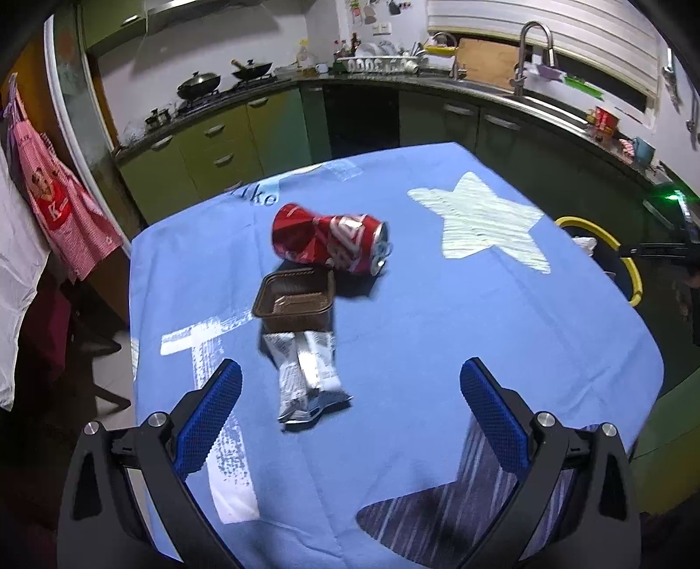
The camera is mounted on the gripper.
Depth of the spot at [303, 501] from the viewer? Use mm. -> 146 mm.
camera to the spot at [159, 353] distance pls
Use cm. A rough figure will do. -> It's roughly 23 cm from the lens.
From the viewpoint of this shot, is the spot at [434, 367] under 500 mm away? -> Yes
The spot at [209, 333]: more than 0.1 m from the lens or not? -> Yes
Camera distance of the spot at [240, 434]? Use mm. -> 182 mm.
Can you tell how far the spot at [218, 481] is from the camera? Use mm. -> Roughly 154 mm from the viewpoint.
